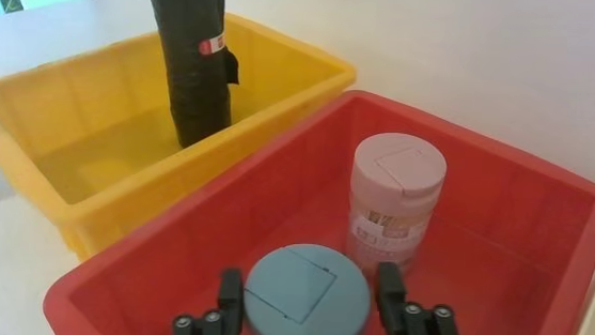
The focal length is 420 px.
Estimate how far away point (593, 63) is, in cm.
27.5
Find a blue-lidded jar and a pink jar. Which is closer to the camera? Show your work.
Blue-lidded jar: at (307, 304), depth ≈ 16.0 cm
Pink jar: at (395, 197), depth ≈ 21.6 cm
Depths: 16.0 < 21.6
Closer: blue-lidded jar
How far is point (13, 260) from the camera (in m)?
0.284
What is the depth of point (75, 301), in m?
0.183
